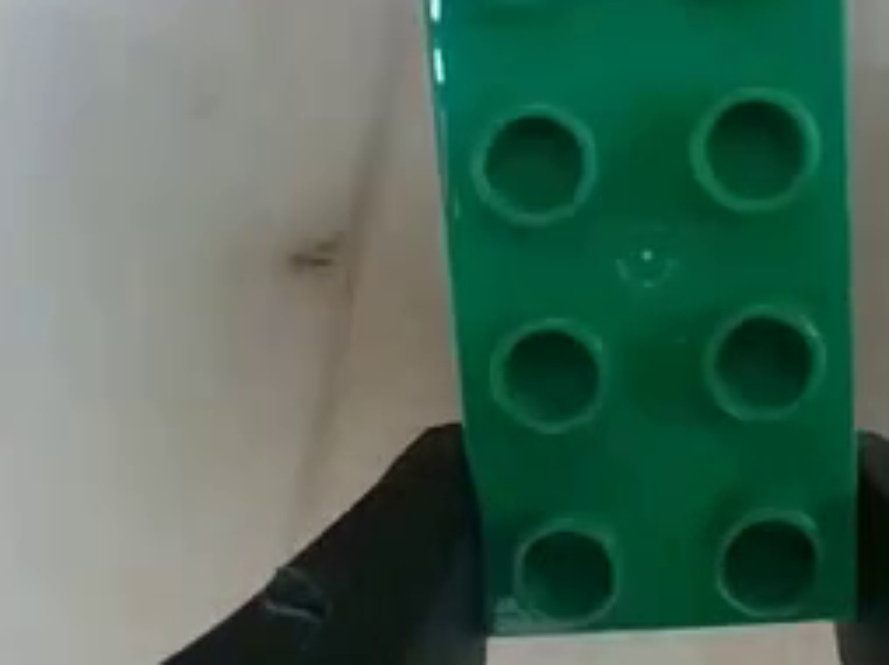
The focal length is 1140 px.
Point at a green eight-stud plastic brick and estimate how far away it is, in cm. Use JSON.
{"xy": [638, 215], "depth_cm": 8.2}
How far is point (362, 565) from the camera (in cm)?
7.6
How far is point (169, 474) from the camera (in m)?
0.12
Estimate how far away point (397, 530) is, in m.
0.08
